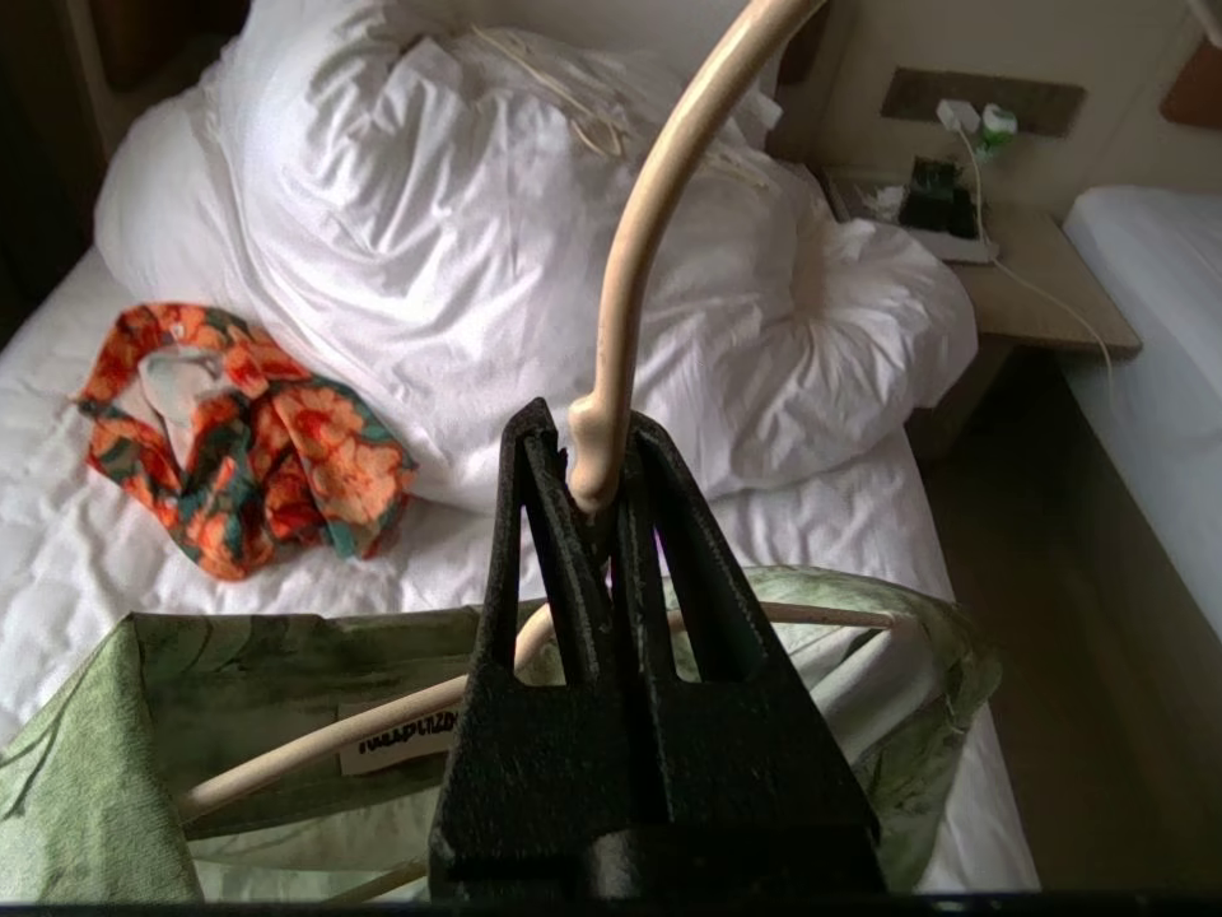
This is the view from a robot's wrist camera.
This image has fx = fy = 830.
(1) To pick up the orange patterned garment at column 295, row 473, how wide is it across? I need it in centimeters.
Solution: Maybe 22.9cm.
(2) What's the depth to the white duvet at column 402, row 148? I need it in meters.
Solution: 0.826m from the camera.
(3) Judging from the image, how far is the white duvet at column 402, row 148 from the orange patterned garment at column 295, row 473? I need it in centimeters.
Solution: Roughly 34.4cm.
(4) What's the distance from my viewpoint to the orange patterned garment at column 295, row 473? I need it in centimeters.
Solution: I'd estimate 83.3cm.
